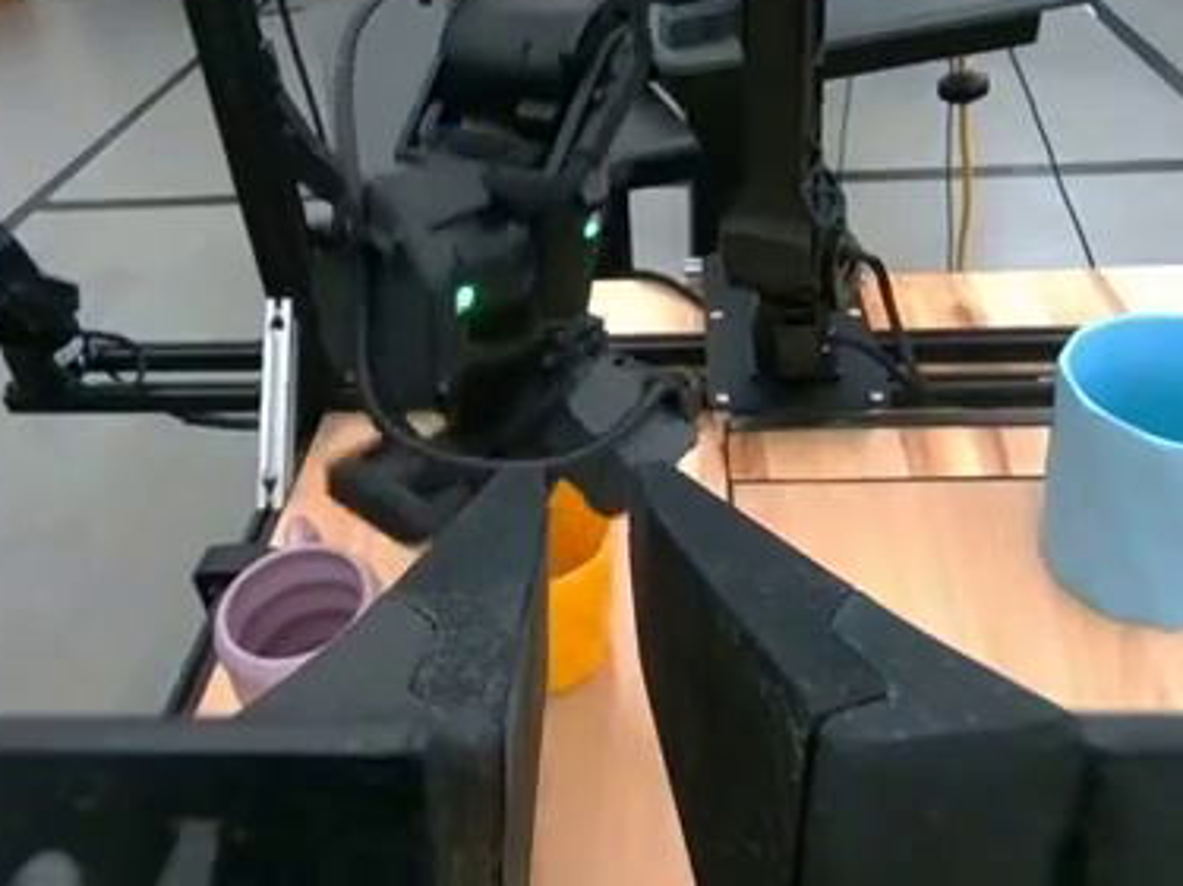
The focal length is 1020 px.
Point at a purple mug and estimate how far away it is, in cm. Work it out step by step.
Position in the image: (294, 600)
Edge pixels: (225, 668), (341, 552)
Apparent size = sqrt((341 - 225)^2 + (668 - 552)^2) = 164 px
Real size ≈ 8.2 cm
Distance from the camera = focal length * real size / apparent size = 1020 * 8.2 / 164 = 51.0 cm
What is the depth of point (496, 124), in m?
0.379
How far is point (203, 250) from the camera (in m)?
2.856
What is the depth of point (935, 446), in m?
0.680
